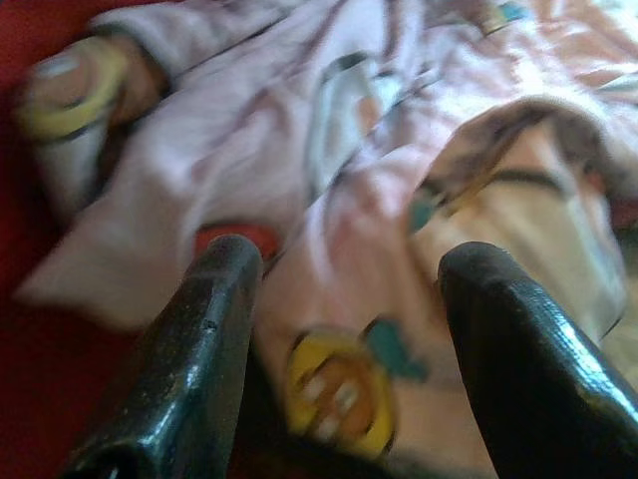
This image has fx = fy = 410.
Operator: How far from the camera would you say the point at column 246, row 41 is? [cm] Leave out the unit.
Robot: 28.3
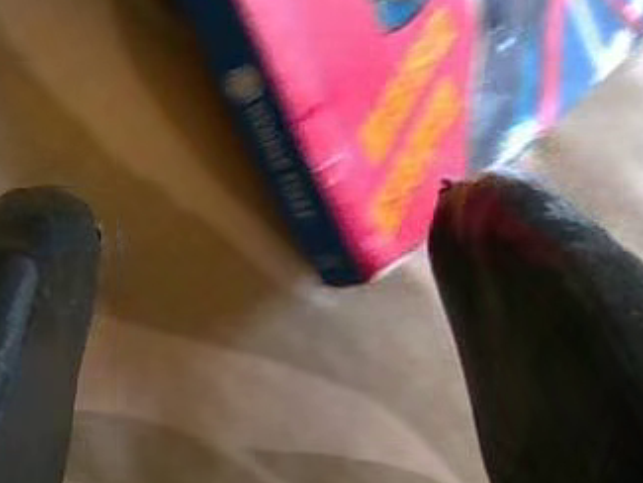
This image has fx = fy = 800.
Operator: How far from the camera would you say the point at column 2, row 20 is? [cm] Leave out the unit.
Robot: 10.6
